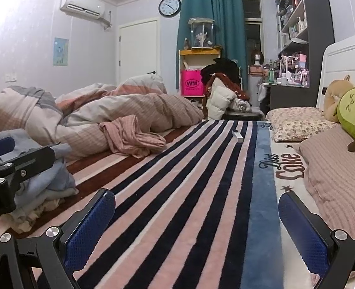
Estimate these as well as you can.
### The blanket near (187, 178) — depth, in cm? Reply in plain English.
From where the picture was taken, the blanket near (187, 178) is about 59 centimeters away.

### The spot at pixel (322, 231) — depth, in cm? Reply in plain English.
From where the picture was taken, the spot at pixel (322, 231) is about 6 centimeters away.

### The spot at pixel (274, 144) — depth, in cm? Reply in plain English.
From where the picture was taken, the spot at pixel (274, 144) is about 83 centimeters away.

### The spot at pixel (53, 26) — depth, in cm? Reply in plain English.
From where the picture was taken, the spot at pixel (53, 26) is about 199 centimeters away.

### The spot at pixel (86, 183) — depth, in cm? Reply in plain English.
From where the picture was taken, the spot at pixel (86, 183) is about 54 centimeters away.

